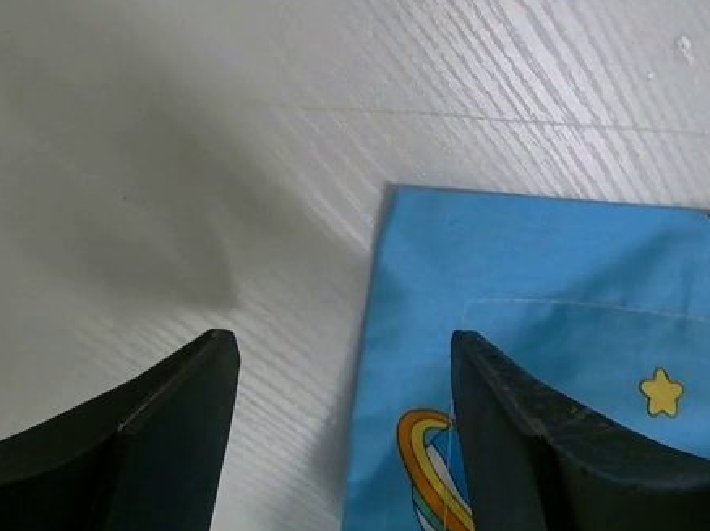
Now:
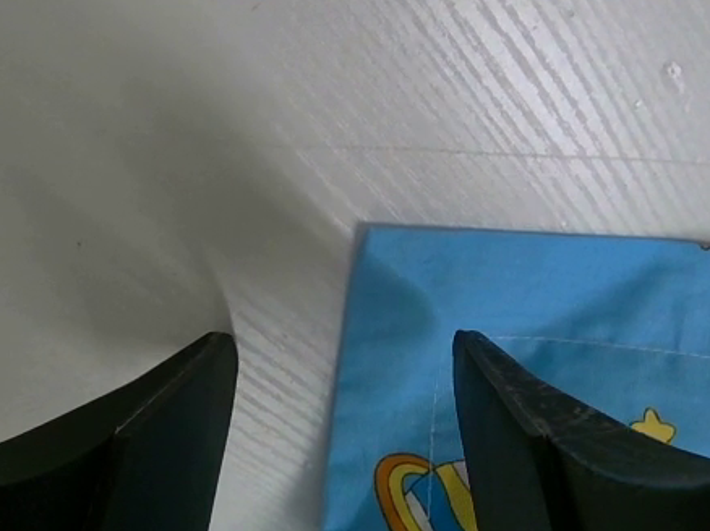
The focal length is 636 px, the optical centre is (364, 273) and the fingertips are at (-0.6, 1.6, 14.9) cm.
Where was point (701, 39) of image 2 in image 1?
[709, 15]
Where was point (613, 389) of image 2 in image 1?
[624, 350]
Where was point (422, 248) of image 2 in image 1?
[446, 210]
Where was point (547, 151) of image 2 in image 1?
[564, 119]
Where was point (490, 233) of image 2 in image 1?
[509, 198]
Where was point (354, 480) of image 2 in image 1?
[377, 433]
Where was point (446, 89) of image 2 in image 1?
[471, 58]
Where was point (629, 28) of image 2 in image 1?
[642, 3]
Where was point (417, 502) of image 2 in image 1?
[438, 455]
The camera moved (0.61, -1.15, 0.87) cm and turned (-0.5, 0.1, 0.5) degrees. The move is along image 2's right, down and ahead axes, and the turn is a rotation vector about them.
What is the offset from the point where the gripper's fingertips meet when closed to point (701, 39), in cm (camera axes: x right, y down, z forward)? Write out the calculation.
In image 1: (709, 15)
Lens distortion: small
With the camera's turn undone = (709, 15) rotated by (0.5, -0.1, -0.5) degrees = (707, 6)
Shift in y = 6 − 39 = -33 px
Pixels from centre = 6 − 273 = -267 px
Depth = (focal length × move down − pixels from centre × move ahead) / shift = (636 × (-1.15) − (-267) × 0.87) / (-33) = (-731.4 − (-232.29)) / (-33) = -499.11 / (-33) = 15.1 cm
Right of the camera = (x − centre x) × depth / focal length = (701 − 364) × 15.1 / 636 = 8.0 cm
Down from the camera = (y − centre y) × depth / focal length = (39 − 273) × 15.1 / 636 = -5.6 cm
From the fingertips = (right, down, depth) − fingertips = (8.0, -5.6, 15.1) − (-0.6, 1.6, 14.9) = (8.6, -7.2, 0.2) cm
Between the fingers? no
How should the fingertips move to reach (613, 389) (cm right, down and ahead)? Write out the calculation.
In image 1: (624, 350)
Lens distortion: small
With the camera's turn undone = (624, 350) rotated by (0.5, -0.1, -0.5) degrees = (623, 342)
Shift in y = 342 − 389 = -47 px
Pixels from centre = 342 − 273 = 69 px
Depth = (focal length × move down − pixels from centre × move ahead) / shift = (636 × (-1.15) − 69 × 0.87) / (-47) = (-731.4 − 60.03) / (-47) = -791.43 / (-47) = 16.8 cm
Right of the camera = (x − centre x) × depth / focal length = (613 − 364) × 16.8 / 636 = 6.6 cm
Down from the camera = (y − centre y) × depth / focal length = (389 − 273) × 16.8 / 636 = 3.1 cm
From the fingertips = (right, down, depth) − fingertips = (6.6, 3.1, 16.8) − (-0.6, 1.6, 14.9) = (7.2, 1.5, 1.9) cm
Between the fingers? no
